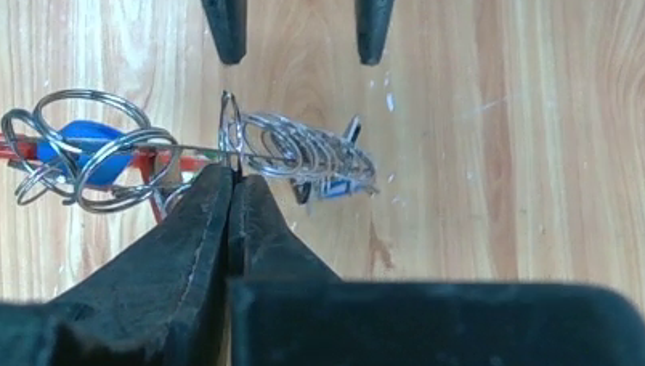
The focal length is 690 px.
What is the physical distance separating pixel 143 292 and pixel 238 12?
0.236ft

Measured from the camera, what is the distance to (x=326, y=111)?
34.9 centimetres

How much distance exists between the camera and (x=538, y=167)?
14.32 inches

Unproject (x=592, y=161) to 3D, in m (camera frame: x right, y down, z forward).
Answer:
(0.138, -0.012, 0.368)

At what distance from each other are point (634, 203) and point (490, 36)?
0.370ft

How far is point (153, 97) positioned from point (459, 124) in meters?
0.156

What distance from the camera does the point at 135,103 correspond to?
0.336 metres

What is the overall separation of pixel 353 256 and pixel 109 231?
0.396 ft

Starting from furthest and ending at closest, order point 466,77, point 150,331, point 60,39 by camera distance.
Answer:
point 466,77 > point 60,39 > point 150,331

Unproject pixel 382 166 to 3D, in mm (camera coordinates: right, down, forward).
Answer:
(29, -9, 353)

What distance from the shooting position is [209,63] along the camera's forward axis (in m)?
0.341

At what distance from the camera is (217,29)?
5.49 inches

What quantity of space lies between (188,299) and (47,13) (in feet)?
0.964

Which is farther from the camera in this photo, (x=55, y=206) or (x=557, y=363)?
(x=55, y=206)

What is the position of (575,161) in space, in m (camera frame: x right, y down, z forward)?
(0.129, -0.012, 0.367)

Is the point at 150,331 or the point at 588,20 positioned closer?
the point at 150,331

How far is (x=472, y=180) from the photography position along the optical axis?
1.178ft

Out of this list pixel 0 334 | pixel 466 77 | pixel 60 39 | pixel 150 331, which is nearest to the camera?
pixel 0 334

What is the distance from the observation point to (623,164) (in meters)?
0.370

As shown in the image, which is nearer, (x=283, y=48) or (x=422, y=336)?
(x=422, y=336)

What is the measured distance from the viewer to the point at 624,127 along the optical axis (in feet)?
1.214

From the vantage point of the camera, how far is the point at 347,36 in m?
0.350

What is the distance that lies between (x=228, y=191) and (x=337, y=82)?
22.7 centimetres
